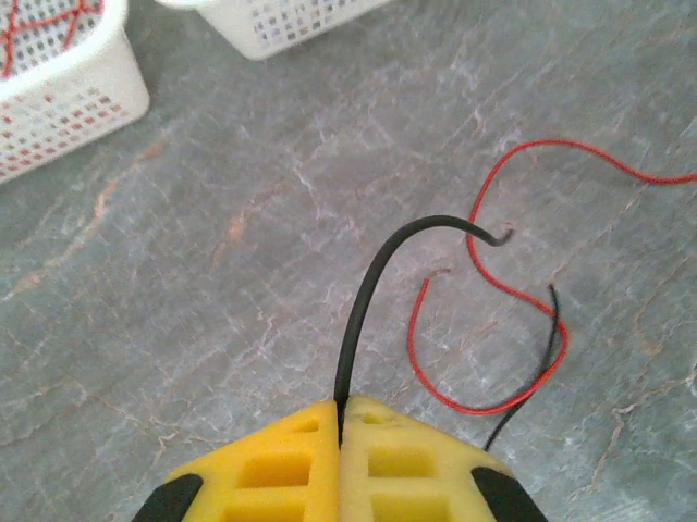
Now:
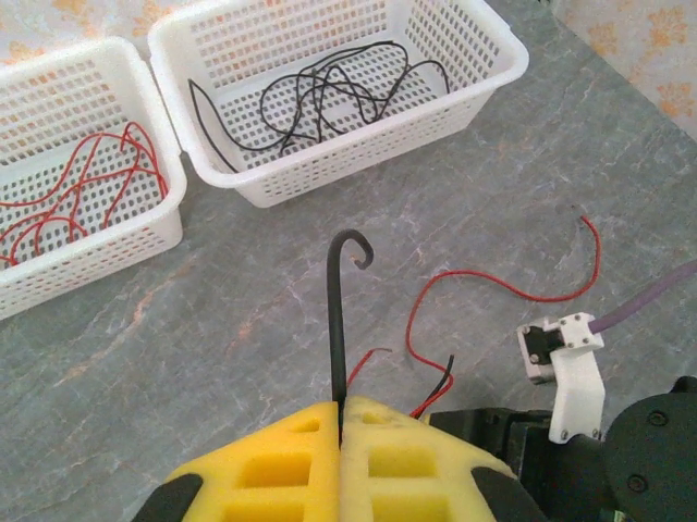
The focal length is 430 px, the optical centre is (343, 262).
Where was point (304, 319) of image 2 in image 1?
[316, 212]
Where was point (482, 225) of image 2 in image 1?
[572, 76]
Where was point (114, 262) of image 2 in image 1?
[57, 138]
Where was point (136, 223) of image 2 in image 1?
[55, 67]
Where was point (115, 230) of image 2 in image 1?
[25, 77]
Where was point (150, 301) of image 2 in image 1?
[114, 192]
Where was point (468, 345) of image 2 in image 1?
[545, 246]
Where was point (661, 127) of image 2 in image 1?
out of view
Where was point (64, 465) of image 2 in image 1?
[23, 396]
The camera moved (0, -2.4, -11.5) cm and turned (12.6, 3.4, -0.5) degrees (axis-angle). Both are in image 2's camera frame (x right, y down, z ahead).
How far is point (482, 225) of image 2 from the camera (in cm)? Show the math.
Match in image 1: (572, 76)
Lens distortion: small
Corrected for the turn = (572, 76) rotated by (-12.6, -3.4, 0.5) degrees = (528, 185)
Shift in x = 528 - 482 = 46 px
Pixels from centre = 528 - 343 = 185 px
Depth = (focal length * move right - pixels from centre * move ahead) / shift = (430 * 0 - 185 * (-11.5)) / 46 = (0 - (-2127.5)) / 46 = 2127.5 / 46 = 46.2 cm
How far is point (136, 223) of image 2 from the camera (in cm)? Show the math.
Match in image 1: (55, 67)
Lens distortion: small
Corrected for the turn = (55, 67) rotated by (-12.6, -3.4, 0.5) degrees = (41, 164)
Shift in x = 41 - 136 = -95 px
Pixels from centre = 41 - 343 = -302 px
Depth = (focal length * move right - pixels from centre * move ahead) / shift = (430 * 0 - (-302) * (-11.5)) / (-95) = (0 - 3473) / (-95) = -3473 / (-95) = 36.6 cm
